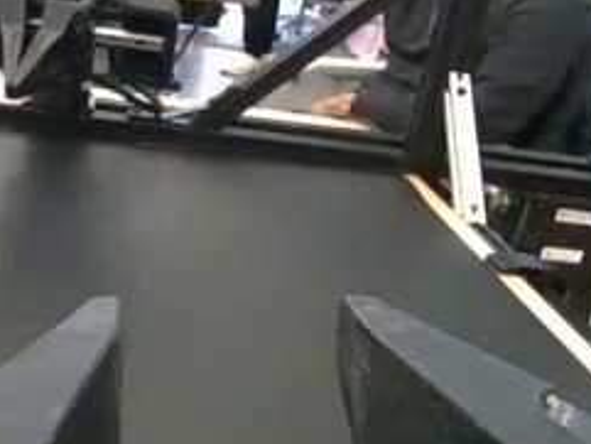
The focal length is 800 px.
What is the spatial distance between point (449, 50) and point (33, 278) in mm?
480

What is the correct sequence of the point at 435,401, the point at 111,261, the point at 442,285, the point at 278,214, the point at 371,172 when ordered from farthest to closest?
the point at 371,172 > the point at 278,214 > the point at 442,285 > the point at 111,261 > the point at 435,401

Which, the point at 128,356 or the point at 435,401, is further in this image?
the point at 128,356

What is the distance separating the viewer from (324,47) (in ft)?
2.463

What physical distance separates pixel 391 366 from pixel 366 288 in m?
0.461

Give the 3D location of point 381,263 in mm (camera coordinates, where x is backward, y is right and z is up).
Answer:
(-591, 59, -30)

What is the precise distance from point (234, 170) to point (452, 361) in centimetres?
62.9

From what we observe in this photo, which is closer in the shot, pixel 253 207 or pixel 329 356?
pixel 329 356

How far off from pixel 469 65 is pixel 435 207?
154 mm

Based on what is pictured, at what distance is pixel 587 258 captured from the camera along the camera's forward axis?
0.892 m

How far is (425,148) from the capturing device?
81.5 cm

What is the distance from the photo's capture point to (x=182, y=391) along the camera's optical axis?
393 millimetres

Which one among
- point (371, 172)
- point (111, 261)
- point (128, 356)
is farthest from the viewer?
point (371, 172)

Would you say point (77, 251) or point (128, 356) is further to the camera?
point (77, 251)

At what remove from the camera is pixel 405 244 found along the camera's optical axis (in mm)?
636

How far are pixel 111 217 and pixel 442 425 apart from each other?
0.506 m

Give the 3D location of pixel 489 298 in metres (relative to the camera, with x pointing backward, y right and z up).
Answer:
(-0.578, 0.130, -0.052)

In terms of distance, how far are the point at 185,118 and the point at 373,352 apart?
2.206 feet

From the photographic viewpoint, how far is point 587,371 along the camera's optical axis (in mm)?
511

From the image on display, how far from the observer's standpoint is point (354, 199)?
27.82 inches

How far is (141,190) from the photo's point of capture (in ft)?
2.037

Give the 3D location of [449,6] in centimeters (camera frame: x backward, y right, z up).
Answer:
(-76.0, 13.8, 19.9)

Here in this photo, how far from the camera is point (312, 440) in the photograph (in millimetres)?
382
